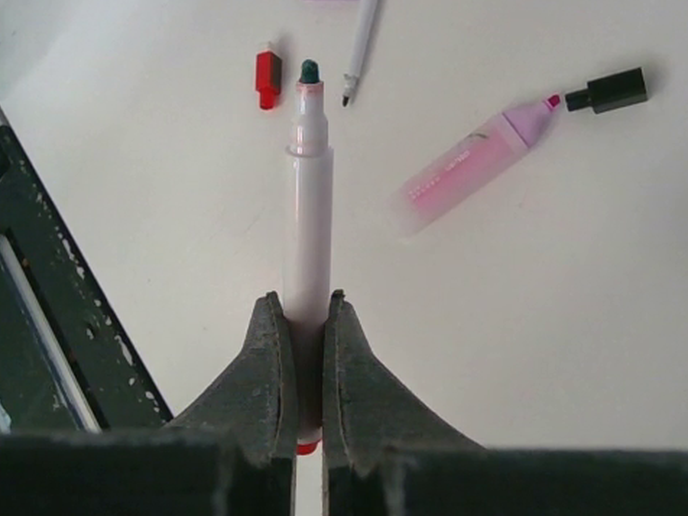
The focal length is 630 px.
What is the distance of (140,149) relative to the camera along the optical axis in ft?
1.41

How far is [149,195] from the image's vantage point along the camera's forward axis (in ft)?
1.37

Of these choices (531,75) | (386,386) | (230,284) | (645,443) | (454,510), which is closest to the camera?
(454,510)

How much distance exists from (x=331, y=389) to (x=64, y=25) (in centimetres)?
50.6

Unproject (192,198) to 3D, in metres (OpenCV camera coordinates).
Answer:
(-0.098, -0.039, 0.399)

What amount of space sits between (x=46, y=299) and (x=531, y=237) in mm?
344

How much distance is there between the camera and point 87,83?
46.9 cm

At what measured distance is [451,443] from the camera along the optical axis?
0.246 ft

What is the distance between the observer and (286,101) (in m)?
0.38

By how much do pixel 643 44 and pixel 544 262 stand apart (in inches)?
4.31

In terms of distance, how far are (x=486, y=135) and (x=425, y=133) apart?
3.6 centimetres

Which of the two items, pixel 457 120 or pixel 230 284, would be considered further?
pixel 230 284

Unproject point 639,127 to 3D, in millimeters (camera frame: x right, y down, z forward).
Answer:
(132, -59, 282)

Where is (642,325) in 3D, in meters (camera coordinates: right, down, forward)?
(0.126, 0.029, 0.270)

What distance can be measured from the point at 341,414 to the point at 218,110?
0.35 metres

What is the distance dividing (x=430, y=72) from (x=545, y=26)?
6.1 cm

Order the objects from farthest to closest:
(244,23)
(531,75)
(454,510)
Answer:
1. (244,23)
2. (531,75)
3. (454,510)

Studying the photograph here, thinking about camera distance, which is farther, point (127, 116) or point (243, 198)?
point (127, 116)

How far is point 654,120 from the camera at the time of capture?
28.0cm

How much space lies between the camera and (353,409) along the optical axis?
85 millimetres

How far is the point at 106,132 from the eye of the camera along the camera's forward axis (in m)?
0.45

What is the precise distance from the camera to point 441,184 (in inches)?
12.27

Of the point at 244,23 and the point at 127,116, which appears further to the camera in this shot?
the point at 127,116
